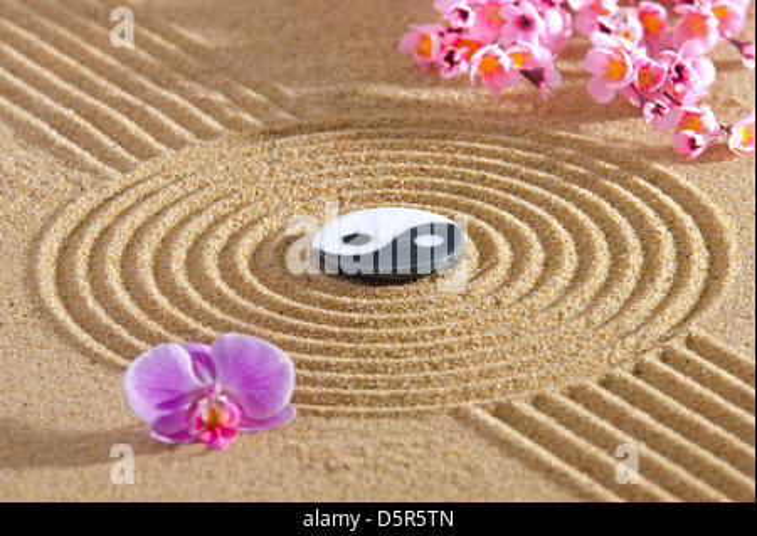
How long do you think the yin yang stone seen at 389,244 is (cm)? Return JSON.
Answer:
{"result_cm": 6.1}
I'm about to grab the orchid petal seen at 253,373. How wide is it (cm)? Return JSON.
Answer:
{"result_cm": 3.4}
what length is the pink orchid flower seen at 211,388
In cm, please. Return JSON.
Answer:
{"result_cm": 6.0}
